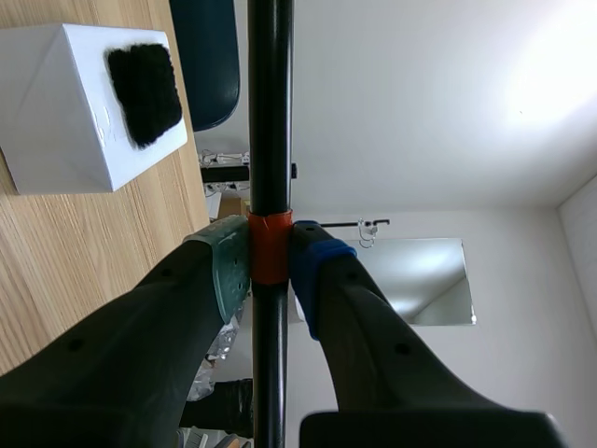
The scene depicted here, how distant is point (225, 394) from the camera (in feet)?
7.07

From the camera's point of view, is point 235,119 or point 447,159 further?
point 447,159

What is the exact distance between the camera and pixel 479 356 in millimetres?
2244

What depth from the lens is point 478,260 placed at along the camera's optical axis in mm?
2467

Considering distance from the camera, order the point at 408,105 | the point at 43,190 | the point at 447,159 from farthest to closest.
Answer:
the point at 447,159, the point at 408,105, the point at 43,190

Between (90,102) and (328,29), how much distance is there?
1.29 meters

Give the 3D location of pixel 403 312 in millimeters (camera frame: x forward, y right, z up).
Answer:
(2406, 653, -595)

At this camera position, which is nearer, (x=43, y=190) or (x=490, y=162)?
(x=43, y=190)

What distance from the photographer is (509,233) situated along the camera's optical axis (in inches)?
98.83

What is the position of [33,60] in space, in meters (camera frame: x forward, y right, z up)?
(0.229, -0.173, 0.103)

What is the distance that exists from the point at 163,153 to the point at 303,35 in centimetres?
122.1

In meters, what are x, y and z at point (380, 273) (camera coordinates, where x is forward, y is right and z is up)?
(2.519, 0.521, -0.351)

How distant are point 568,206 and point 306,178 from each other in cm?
178.6

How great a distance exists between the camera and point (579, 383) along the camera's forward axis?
2.12 m

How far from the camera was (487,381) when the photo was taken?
2.18m

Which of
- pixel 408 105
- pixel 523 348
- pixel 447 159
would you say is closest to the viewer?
pixel 408 105

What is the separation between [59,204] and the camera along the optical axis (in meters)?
0.32

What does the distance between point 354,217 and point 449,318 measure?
3.038 ft

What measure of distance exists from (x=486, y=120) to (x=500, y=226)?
3.450ft

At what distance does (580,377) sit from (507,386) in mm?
423

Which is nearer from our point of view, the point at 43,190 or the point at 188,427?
the point at 43,190

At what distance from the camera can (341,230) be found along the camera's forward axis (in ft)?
8.72

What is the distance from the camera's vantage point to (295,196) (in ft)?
8.03
